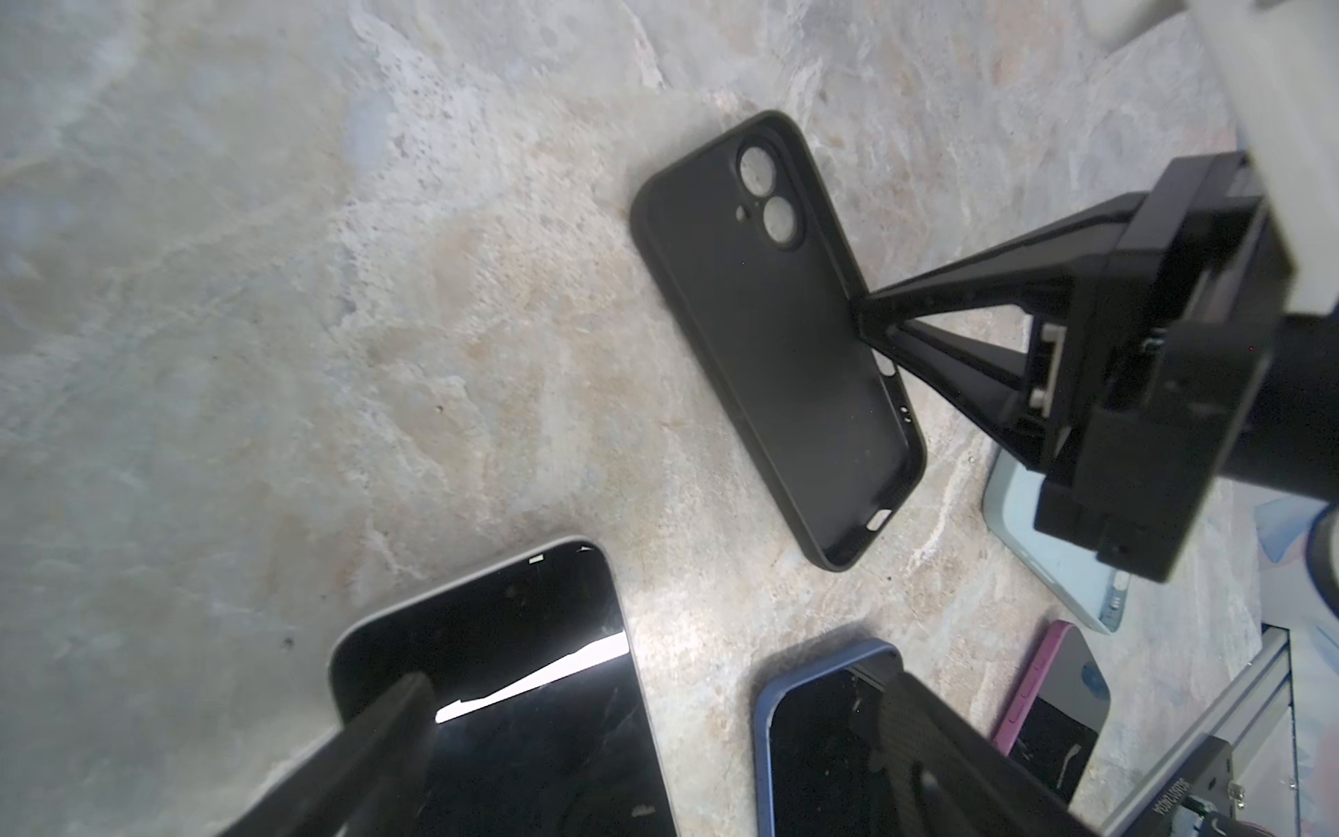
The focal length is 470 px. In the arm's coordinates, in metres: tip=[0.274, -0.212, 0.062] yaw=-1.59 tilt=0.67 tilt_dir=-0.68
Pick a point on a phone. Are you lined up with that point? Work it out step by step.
Phone: pixel (508, 630)
Spot straight below the gripper: (588, 630)
Error right in the image ≈ -0.022 m
Error up in the image ≈ 0.004 m
Image right, in the arm's axes = (cos(yaw), sin(yaw)) = (cos(-1.59), sin(-1.59)) = (-0.019, -1.000)
Image up, in the arm's axes = (-sin(yaw), cos(yaw)) = (1.000, -0.019)
Move = error right · image right + error up · image up = -0.022 · (-0.019, -1.000) + 0.004 · (1.000, -0.019) = (0.004, 0.022) m
Target = tip + move = (0.274, -0.212) + (0.004, 0.022) = (0.278, -0.190) m
Distance to move = √(0.004² + 0.022²) = 0.022 m
Lined up (within 0.02 m)? 0.022 ≥ 0.02, so no
